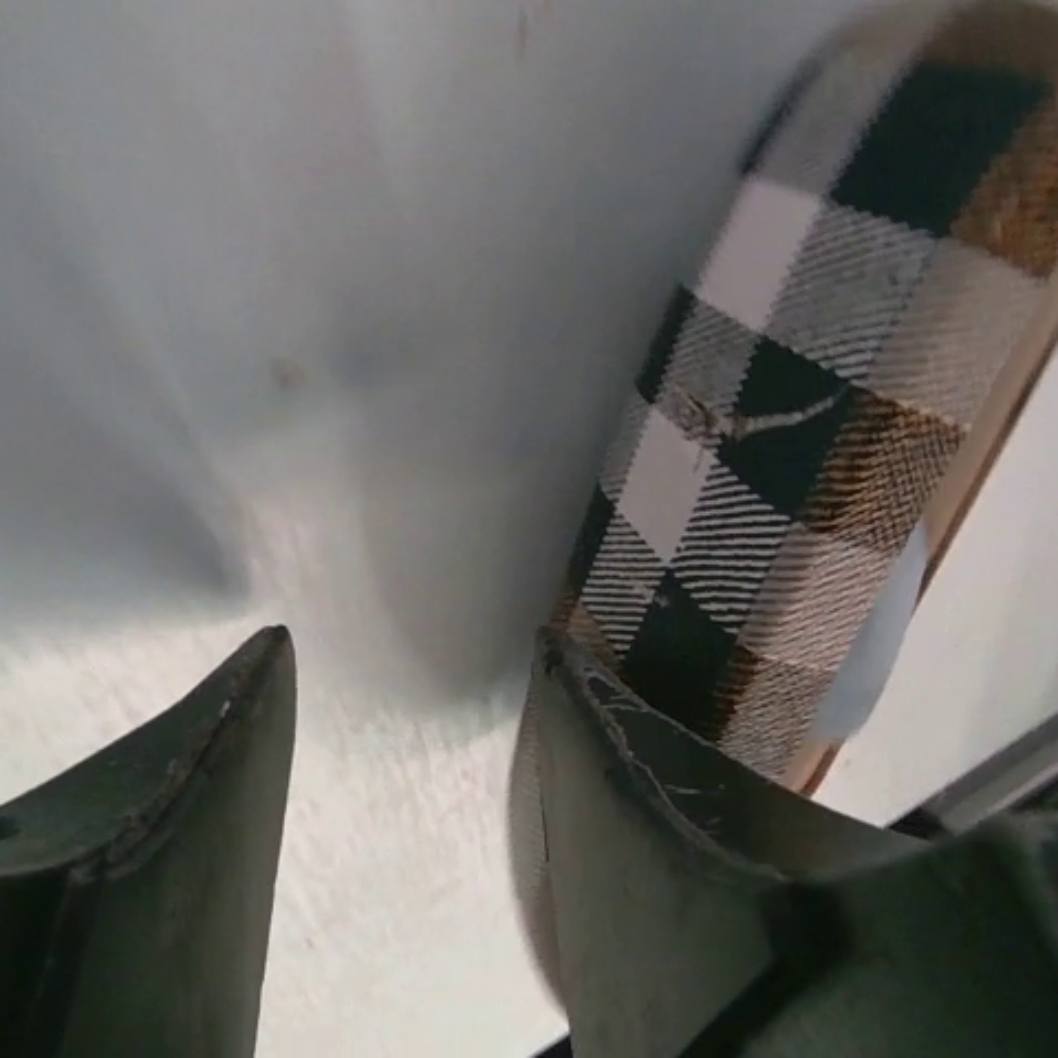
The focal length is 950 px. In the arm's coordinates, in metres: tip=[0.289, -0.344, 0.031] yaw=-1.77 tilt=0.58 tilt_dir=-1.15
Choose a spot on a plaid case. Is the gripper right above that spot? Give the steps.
Plaid case: pixel (840, 331)
Going straight down, the gripper lands at: (358, 582)
Error right in the image ≈ 0.053 m
Error up in the image ≈ 0.050 m
Image right, in the arm's axes = (cos(yaw), sin(yaw)) = (cos(-1.77), sin(-1.77)) = (-0.198, -0.980)
Image up, in the arm's axes = (-sin(yaw), cos(yaw)) = (0.980, -0.198)
Move = error right × image right + error up × image up = 0.053 × (-0.198, -0.980) + 0.050 × (0.980, -0.198) = (0.039, -0.062) m
Goal = tip + move = (0.289, -0.344) + (0.039, -0.062) = (0.328, -0.406) m
Length of the move = √(0.039² + (-0.062)²) = 0.073 m
Lined up (within 0.02 m)? 0.073 ≥ 0.02, so no
